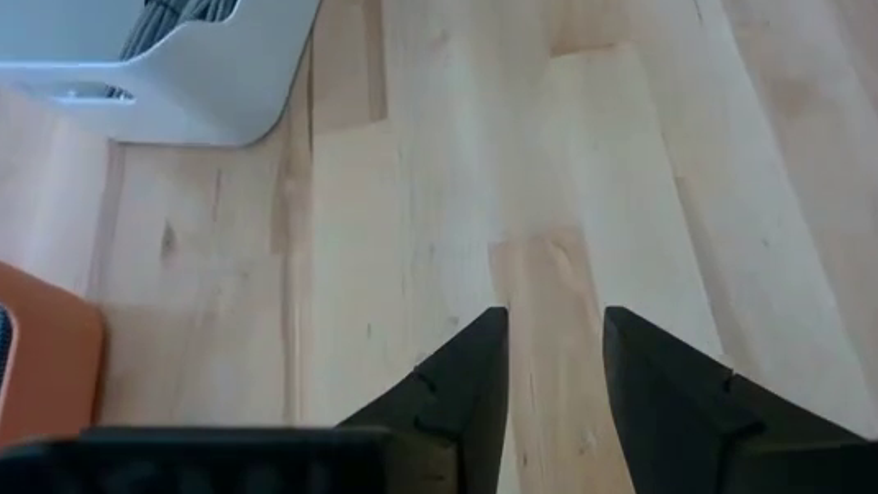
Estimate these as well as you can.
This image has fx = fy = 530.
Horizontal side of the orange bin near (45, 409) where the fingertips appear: right
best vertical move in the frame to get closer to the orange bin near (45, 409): down
